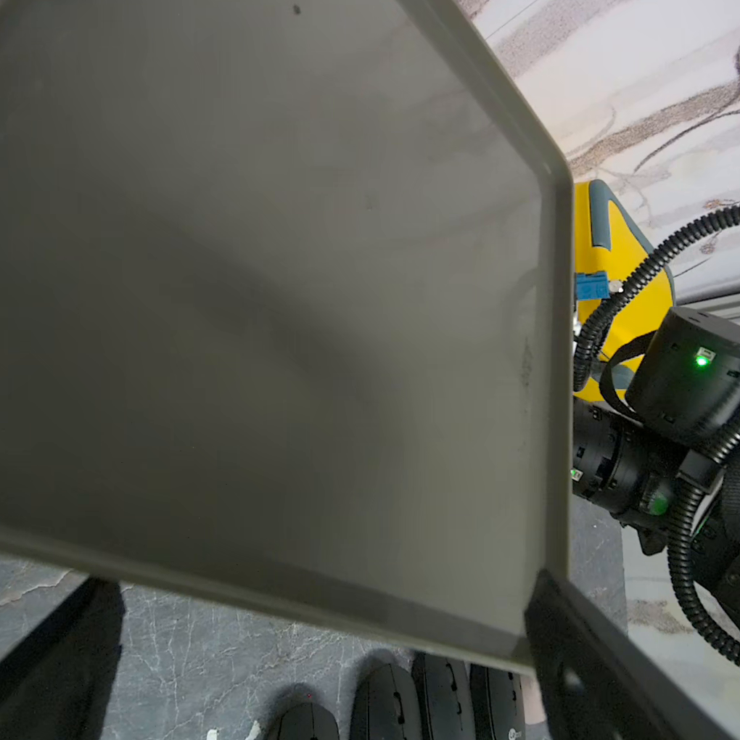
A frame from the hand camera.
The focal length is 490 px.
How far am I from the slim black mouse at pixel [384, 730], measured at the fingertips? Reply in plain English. The separation between the fingertips and the slim black mouse at pixel [384, 730] measures 33.0 centimeters.
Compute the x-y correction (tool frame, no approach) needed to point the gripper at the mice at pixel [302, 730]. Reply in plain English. Pointing the fingers straight at the mice at pixel [302, 730] calls for a shift of 1.1 centimeters to the left and 26.4 centimeters down.
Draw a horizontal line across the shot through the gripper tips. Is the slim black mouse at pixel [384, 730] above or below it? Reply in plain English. In the shot, the slim black mouse at pixel [384, 730] is below the gripper tips.
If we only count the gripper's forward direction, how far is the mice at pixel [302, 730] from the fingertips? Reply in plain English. Depth-wise, along the approach, the mice at pixel [302, 730] lies in front of the fingers by 10.0 centimeters.
